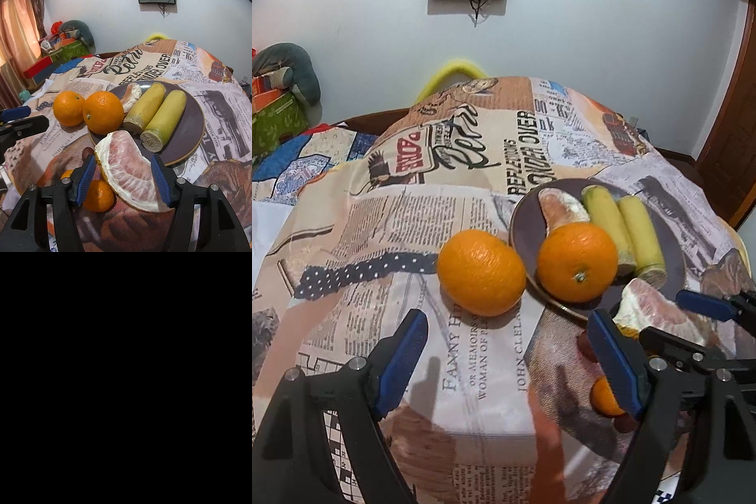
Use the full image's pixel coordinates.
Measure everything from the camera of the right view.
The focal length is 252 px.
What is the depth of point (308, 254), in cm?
21.9
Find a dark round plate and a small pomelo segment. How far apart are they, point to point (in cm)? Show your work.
Dark round plate: pixel (678, 265), depth: about 22.6 cm
Small pomelo segment: pixel (559, 208), depth: about 25.6 cm
Offset across the image: about 14.2 cm
Depth offset = 25.6 - 22.6 = 3.0 cm
Total distance = sqrt(offset across the image^2 + depth offset^2) = sqrt(14.2^2 + 3.0^2) = 14.5 cm
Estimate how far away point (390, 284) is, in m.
0.186
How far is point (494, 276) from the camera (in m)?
0.158
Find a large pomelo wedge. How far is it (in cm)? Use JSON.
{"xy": [659, 314], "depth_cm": 16.2}
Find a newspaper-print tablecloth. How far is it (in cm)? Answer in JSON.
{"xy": [394, 237], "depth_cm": 22.1}
